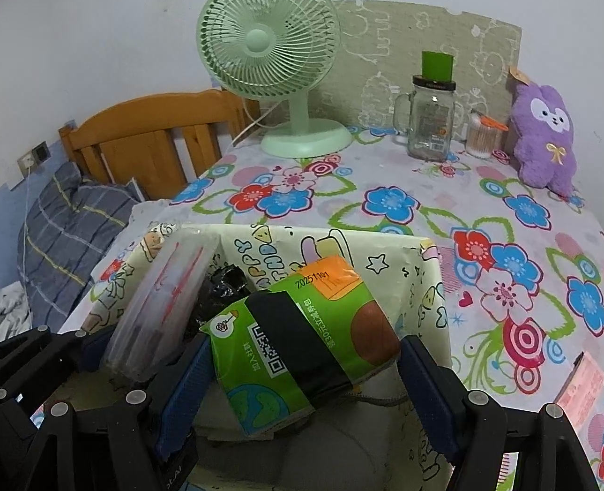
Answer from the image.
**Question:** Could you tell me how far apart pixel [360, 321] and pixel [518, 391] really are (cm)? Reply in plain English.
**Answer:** ~17.7 cm

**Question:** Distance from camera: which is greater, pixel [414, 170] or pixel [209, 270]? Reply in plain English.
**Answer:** Pixel [414, 170] is farther.

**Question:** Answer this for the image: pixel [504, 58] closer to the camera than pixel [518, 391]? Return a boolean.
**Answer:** false

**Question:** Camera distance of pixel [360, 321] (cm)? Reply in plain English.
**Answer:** Its depth is about 11.0 cm.

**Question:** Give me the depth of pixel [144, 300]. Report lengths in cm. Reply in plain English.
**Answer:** Somewhere near 14.0 cm.

